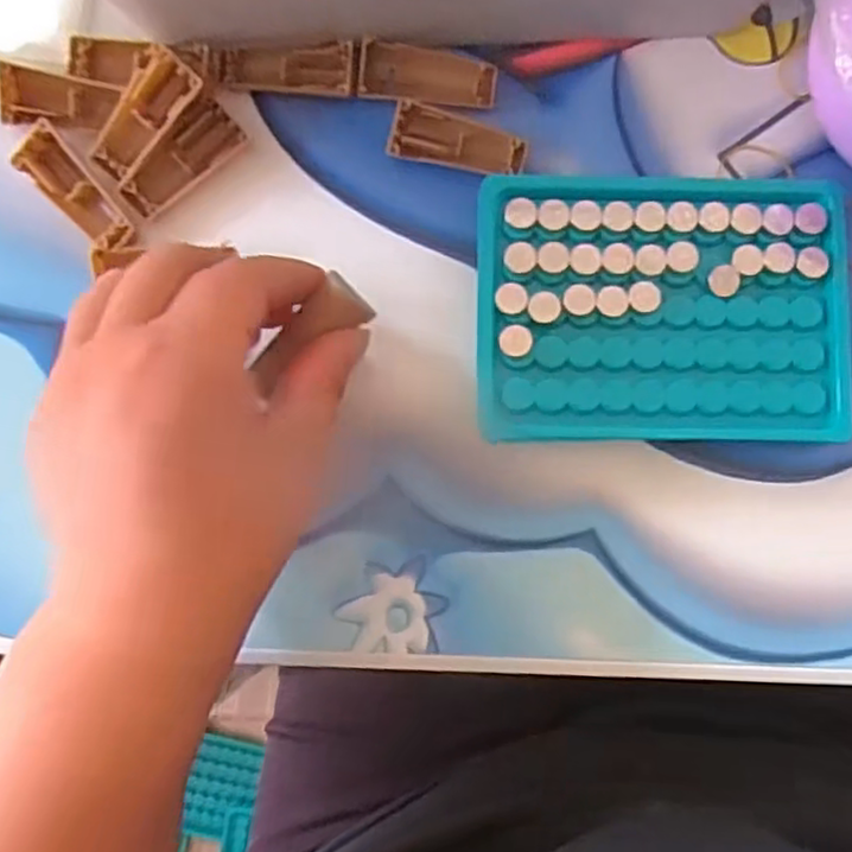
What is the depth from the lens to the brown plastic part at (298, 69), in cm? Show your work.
Edges: (222, 69), (356, 69)
Physical size across the line of sight ≈ 5.0 cm
Apparent size = 356 - 222 = 134 px
Focal length ≈ 800 px
Depth = focal length × physical size / apparent size = 800 × 5.0 / 134 = 29.9 cm
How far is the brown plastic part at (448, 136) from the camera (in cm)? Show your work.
Edges: (391, 126), (525, 158)
Physical size across the line of sight ≈ 5.1 cm
Apparent size = √((525 - 391)² + (158 - 126)²) = 138 px
Depth = focal length × physical size / apparent size = 800 × 5.1 / 138 = 29.6 cm
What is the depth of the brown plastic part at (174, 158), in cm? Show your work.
Edges: (126, 201), (230, 116)
Physical size across the line of sight ≈ 4.9 cm
Apparent size = √((230 - 126)² + (201 - 116)²) = 134 px
Depth = focal length × physical size / apparent size = 800 × 4.9 / 134 = 29.3 cm
